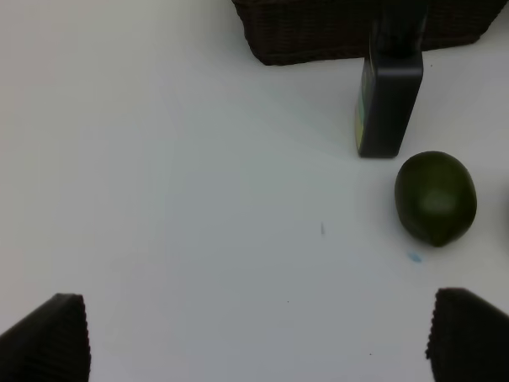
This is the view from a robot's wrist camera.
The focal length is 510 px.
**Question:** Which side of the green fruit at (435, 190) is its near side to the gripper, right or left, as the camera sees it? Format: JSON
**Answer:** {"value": "left"}

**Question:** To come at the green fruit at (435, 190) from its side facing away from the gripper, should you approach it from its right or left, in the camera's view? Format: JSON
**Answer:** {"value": "right"}

